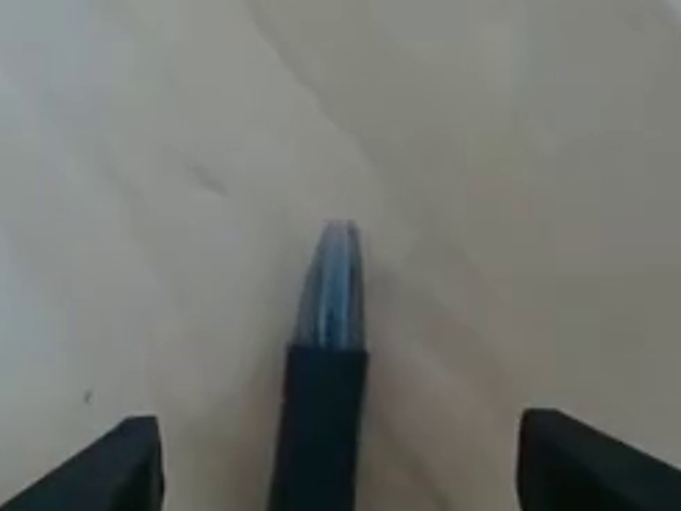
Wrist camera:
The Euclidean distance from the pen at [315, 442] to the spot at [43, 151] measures 2.1 inches.
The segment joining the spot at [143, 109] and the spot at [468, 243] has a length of 1.8 inches.
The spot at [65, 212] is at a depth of 4.6 inches.
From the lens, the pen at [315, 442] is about 4.5 inches away.
